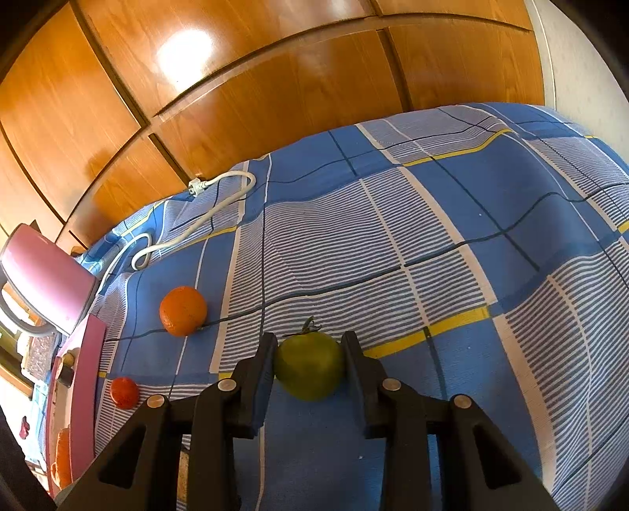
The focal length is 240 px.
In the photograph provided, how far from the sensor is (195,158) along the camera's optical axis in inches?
13.27

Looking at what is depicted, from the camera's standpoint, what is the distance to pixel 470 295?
108mm

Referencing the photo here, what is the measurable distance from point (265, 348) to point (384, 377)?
2.09 inches

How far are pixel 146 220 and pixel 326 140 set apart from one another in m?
0.35

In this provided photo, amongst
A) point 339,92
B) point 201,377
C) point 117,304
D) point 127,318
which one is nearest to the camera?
point 201,377

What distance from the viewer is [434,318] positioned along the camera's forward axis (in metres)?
0.11

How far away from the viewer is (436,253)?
132mm

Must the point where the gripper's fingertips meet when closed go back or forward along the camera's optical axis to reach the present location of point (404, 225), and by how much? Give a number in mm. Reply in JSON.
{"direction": "forward", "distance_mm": 27}

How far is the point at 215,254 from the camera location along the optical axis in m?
0.22

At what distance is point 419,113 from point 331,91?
13.2 cm

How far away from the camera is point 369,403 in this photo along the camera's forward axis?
70 millimetres

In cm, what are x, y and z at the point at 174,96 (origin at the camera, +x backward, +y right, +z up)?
(-24.9, -20.3, 26.8)

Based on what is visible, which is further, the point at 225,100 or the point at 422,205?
the point at 225,100

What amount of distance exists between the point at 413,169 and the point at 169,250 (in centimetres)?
28.2

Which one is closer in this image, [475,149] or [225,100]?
[475,149]

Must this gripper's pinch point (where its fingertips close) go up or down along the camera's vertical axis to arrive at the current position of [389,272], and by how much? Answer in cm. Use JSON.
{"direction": "up", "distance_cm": 3.8}

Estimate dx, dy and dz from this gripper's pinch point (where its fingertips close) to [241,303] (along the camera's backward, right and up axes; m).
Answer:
(-0.043, -0.050, 0.015)

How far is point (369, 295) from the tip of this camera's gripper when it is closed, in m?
0.04

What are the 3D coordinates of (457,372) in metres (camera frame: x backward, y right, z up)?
(-0.089, 0.068, -0.045)

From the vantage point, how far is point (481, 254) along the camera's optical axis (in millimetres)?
118

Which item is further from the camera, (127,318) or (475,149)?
(127,318)

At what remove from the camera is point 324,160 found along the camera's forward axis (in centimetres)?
25.2

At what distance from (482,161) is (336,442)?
0.24 m

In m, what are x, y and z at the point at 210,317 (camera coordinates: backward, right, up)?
(-0.176, -0.078, -0.034)

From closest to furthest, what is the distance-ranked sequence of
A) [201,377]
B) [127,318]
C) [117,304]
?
[201,377] < [127,318] < [117,304]

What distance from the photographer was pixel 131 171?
326 mm

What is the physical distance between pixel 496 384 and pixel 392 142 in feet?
0.83
